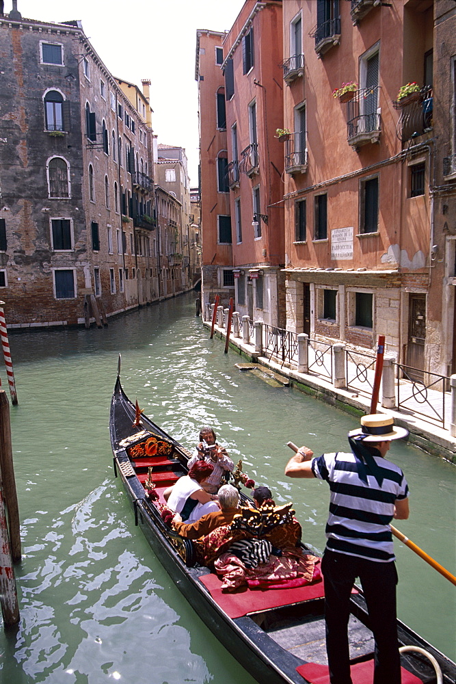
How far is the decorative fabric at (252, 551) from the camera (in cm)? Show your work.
Edges: (226, 551), (271, 551)
True size: about 31.7 cm
Size in pixels = 271 - 226 = 45 px
Focal length: about 540 px
Distance from the camera = focal length * true size / size in pixels = 540 * 31.7 / 45 = 380.4 cm
